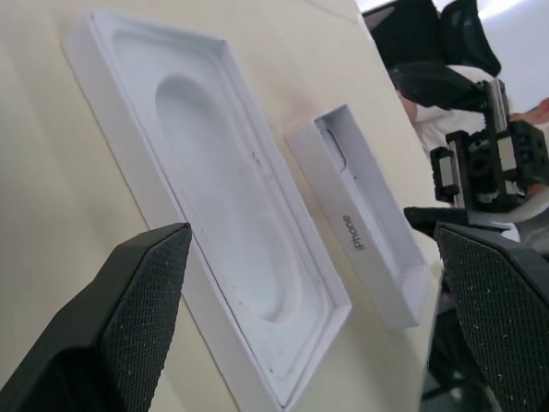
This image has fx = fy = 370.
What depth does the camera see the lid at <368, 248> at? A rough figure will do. 29 cm.
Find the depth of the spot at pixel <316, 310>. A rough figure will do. 22 cm.
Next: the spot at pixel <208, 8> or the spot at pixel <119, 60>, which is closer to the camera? The spot at pixel <119, 60>.
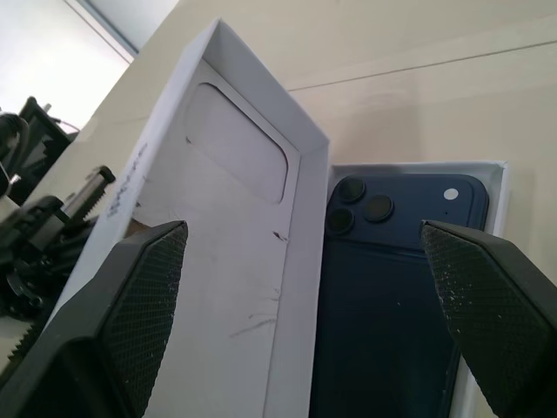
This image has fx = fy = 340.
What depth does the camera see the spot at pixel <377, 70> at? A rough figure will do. 26 cm.
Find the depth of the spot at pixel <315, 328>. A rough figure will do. 16 cm.
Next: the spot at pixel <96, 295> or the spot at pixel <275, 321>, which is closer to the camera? The spot at pixel <96, 295>.
